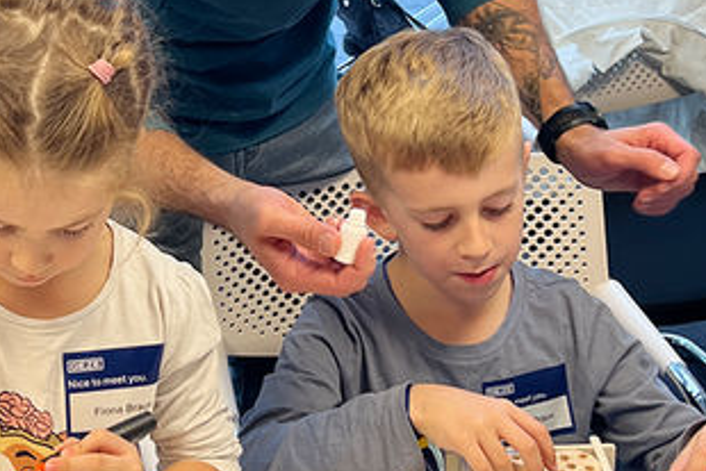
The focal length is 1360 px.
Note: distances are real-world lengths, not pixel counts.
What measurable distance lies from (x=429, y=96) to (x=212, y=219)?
13.3 inches

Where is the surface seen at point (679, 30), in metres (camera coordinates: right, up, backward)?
(0.67, 0.43, -2.90)

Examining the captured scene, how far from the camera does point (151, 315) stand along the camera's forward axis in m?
1.41

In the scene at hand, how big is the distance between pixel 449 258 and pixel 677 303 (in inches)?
42.5

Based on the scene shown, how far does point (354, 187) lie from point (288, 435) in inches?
23.4

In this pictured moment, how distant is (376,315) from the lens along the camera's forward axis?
5.29 ft

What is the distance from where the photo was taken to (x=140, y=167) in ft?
4.88

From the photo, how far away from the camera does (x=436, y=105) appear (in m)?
1.49

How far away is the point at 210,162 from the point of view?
1.72m

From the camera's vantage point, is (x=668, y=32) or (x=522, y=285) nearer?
(x=522, y=285)

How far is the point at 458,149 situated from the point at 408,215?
10 cm

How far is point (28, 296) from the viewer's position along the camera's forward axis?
1.36m

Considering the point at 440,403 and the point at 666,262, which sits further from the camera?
the point at 666,262

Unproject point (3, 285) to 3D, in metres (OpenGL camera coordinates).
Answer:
(-0.36, -0.05, -1.36)

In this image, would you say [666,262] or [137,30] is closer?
[137,30]

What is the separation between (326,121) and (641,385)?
609mm

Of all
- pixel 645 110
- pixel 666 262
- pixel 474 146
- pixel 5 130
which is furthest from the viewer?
pixel 645 110

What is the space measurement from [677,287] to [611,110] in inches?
24.6

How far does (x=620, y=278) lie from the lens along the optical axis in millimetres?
2542

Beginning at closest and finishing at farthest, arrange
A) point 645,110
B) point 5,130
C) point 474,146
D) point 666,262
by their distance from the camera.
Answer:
point 5,130 < point 474,146 < point 666,262 < point 645,110

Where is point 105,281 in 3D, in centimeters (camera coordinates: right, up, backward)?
(-26, -5, -140)

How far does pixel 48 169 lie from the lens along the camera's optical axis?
3.95 ft

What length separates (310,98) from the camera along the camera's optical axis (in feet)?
6.35
